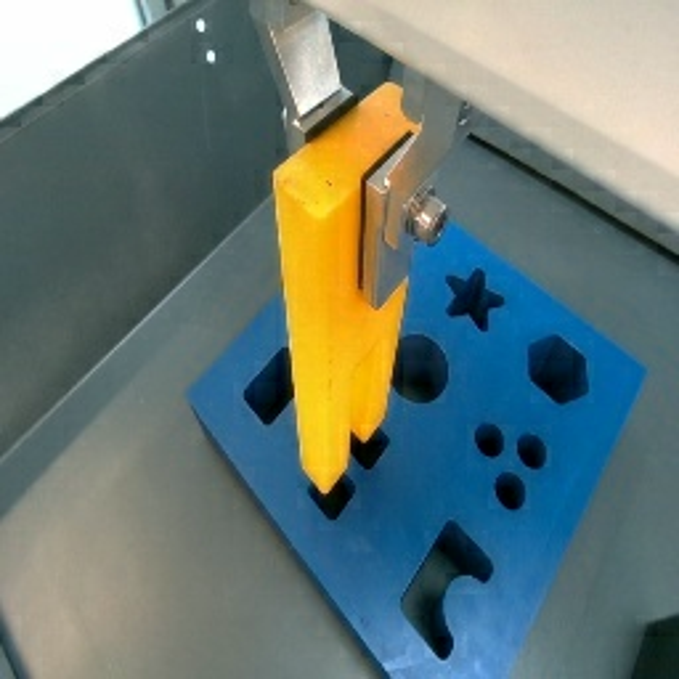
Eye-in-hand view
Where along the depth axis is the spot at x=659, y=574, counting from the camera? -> about 27.3 cm
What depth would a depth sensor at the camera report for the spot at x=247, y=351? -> about 29.9 cm
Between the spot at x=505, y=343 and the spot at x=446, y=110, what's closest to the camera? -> the spot at x=446, y=110
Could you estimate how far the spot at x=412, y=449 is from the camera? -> about 26.4 cm
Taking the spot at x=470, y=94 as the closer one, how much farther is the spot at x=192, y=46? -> about 26.6 cm
